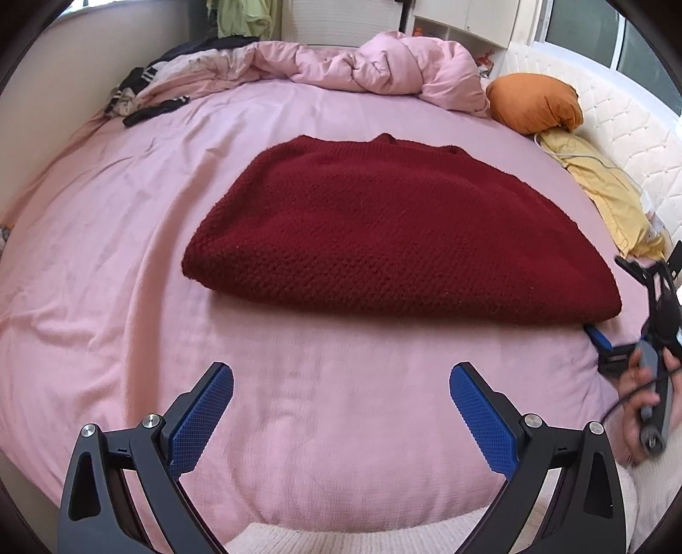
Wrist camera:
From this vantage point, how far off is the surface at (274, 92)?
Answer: 577mm.
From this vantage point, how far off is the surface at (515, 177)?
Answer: 360mm.
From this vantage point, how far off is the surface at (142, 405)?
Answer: 142mm.
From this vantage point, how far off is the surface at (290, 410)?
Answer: 171mm.
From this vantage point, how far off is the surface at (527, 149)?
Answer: 542mm.
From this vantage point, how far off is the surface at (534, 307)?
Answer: 207mm.
